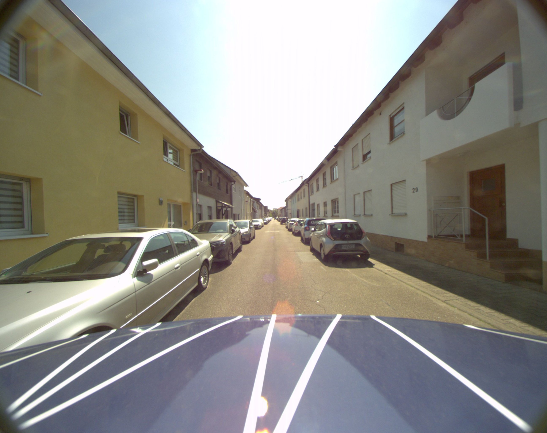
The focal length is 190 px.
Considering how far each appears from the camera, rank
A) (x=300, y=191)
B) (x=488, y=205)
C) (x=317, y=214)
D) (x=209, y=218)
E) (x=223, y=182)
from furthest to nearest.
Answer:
(x=300, y=191)
(x=317, y=214)
(x=223, y=182)
(x=209, y=218)
(x=488, y=205)

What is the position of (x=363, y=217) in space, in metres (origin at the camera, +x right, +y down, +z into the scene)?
(4.84, -0.04, 10.44)

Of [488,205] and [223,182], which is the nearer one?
[488,205]

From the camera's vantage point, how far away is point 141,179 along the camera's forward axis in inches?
272

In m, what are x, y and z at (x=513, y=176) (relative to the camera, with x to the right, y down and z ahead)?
(5.95, -1.05, 4.79)

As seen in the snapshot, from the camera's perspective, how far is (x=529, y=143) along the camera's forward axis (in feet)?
14.7

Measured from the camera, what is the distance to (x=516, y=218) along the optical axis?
4.74 meters

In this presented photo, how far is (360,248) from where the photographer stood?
634cm

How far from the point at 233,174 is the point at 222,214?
6.89 metres

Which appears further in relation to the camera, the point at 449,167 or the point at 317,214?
the point at 317,214

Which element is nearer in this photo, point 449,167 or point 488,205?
point 488,205

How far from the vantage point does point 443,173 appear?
19.7 feet

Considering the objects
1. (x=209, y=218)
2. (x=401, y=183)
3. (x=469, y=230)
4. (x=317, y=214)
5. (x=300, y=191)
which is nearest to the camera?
(x=469, y=230)

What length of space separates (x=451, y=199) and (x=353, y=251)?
3.40 m

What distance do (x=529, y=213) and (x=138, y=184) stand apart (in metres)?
11.0

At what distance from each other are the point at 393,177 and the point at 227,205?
1288cm

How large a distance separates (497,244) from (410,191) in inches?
102

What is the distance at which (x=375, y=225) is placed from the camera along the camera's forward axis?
9234 millimetres

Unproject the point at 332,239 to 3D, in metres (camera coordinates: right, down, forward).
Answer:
(1.95, 0.69, 6.49)

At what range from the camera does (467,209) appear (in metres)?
5.98

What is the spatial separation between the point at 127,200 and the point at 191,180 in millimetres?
4534

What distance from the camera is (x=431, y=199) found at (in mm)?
5999

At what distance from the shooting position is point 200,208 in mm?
12822
